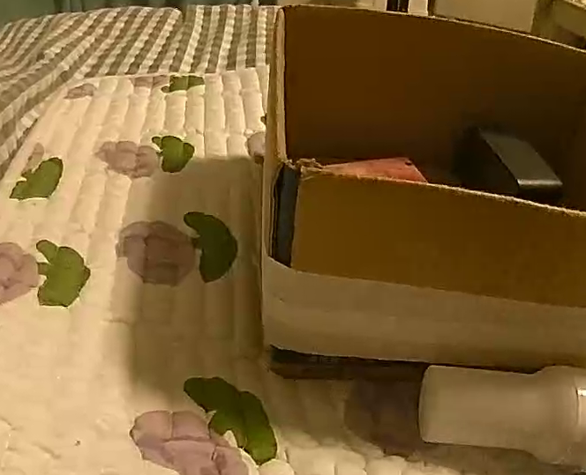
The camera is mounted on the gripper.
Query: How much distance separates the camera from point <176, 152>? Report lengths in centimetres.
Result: That's 35.4 cm.
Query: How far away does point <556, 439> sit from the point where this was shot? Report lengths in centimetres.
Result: Close to 19.6 cm.
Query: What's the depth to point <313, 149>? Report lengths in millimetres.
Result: It's about 365 mm away.
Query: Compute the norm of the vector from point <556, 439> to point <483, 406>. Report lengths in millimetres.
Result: Just about 37 mm.
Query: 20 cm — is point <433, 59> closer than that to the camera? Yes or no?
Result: No.
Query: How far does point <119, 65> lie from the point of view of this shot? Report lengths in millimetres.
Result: The depth is 481 mm.
